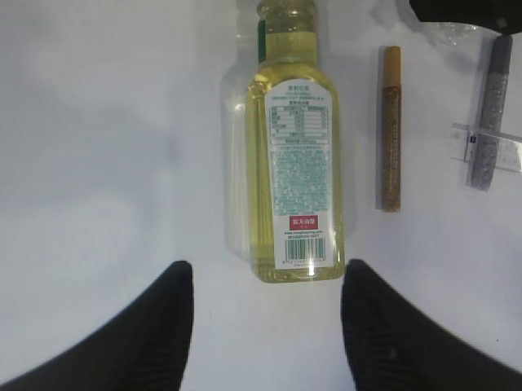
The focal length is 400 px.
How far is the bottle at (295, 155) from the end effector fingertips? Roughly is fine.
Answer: 136 millimeters.
